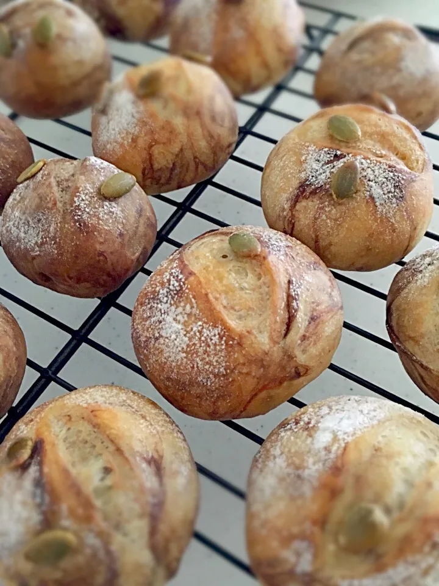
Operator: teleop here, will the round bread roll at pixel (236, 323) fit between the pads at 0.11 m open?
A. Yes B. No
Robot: A
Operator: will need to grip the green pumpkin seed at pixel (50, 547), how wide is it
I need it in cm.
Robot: 0.8 cm
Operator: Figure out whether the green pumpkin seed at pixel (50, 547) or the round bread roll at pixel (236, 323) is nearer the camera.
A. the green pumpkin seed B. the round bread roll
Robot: A
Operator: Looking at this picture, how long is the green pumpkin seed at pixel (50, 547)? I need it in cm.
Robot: 1.3 cm
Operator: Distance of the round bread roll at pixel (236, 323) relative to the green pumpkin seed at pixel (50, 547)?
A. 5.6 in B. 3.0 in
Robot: B
